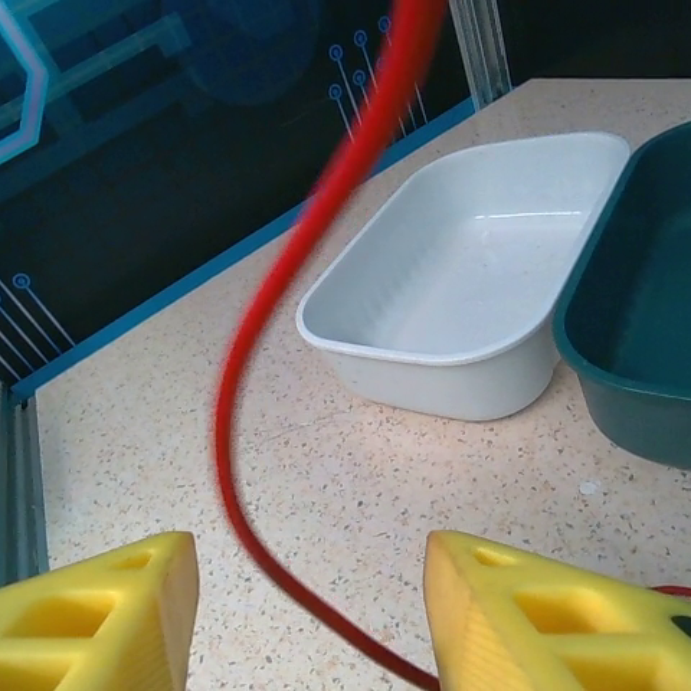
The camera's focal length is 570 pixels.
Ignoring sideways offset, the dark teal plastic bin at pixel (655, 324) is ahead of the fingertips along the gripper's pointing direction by 229 mm.
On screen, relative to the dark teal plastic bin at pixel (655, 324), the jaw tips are lower.
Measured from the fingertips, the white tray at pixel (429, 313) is 345 mm away.
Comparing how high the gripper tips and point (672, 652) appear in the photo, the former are higher.
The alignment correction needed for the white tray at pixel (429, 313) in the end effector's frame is 92 mm right and 88 mm down.
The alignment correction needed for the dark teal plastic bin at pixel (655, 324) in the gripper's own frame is 202 mm right and 57 mm down.
